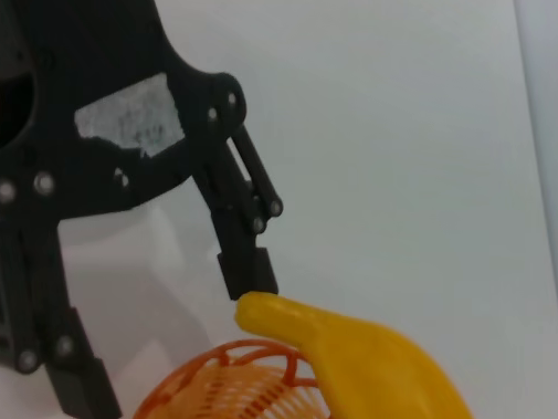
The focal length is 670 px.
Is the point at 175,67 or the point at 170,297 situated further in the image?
the point at 170,297

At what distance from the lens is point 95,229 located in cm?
26.7

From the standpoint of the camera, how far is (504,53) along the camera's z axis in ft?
1.640

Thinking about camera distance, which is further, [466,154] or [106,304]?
[466,154]

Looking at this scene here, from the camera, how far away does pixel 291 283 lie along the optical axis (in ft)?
1.035

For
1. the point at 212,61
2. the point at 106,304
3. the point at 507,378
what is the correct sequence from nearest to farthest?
the point at 106,304
the point at 212,61
the point at 507,378

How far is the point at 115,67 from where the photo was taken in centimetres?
15.4

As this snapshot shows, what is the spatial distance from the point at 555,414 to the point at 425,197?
149mm

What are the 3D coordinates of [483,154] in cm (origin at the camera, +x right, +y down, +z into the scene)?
(13.5, -3.7, 44.2)

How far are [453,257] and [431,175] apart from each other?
0.051 meters

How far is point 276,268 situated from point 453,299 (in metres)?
0.122

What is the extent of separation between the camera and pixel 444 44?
456 mm

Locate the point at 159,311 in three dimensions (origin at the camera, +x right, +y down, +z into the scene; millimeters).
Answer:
(-48, 41, 272)

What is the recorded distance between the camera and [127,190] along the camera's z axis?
160 millimetres

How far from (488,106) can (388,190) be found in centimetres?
13.7

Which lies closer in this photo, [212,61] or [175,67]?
[175,67]

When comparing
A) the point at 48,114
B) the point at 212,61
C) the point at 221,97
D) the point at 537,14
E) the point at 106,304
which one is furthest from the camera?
the point at 537,14

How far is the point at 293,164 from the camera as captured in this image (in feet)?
1.115

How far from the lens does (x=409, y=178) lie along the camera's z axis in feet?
1.278

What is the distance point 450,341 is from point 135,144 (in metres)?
0.257

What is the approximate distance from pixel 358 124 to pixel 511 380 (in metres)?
0.170

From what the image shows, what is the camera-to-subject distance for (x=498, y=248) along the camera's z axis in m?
0.419

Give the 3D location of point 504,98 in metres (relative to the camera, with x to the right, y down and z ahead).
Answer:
(0.162, -0.079, 0.479)
